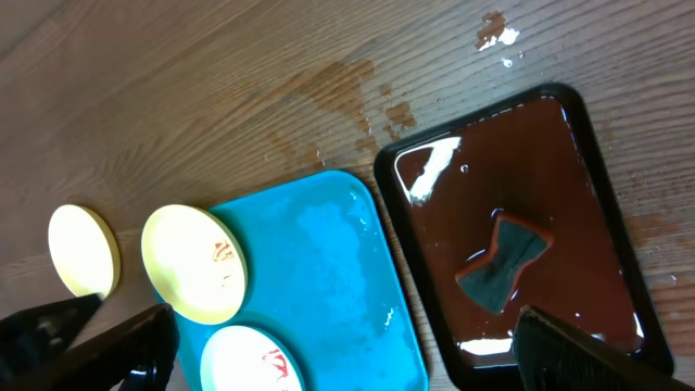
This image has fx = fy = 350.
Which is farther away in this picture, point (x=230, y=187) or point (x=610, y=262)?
Point (x=230, y=187) is the more distant one.
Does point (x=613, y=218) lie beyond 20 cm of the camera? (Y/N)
Y
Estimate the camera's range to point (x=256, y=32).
42.9 cm from the camera.
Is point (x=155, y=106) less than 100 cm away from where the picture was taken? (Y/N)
Y
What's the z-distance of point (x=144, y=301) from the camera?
The depth is 61.2 cm.
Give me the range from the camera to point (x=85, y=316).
Close to 41.5 cm.
